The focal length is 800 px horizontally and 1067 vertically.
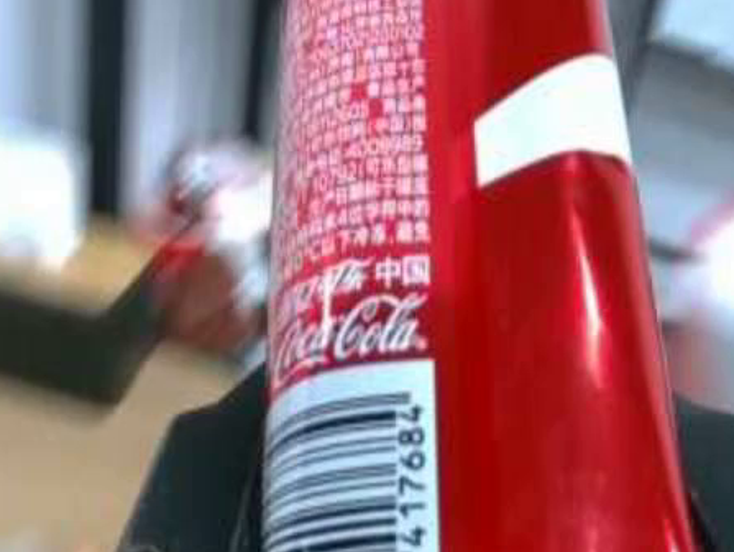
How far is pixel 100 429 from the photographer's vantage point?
68.4cm

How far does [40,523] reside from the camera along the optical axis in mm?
587

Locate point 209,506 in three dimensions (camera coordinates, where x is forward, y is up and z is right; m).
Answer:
(0.091, -0.020, -0.018)

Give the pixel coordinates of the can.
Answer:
(458,441)

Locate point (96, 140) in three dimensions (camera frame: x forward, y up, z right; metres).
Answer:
(0.809, 0.099, -0.270)

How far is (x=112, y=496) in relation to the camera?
0.62m

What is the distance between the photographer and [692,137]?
248.3 centimetres

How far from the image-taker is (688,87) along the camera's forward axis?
8.012 ft

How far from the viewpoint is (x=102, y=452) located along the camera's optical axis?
0.66 m

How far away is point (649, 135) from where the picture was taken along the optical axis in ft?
8.26

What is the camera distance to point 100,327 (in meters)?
0.66
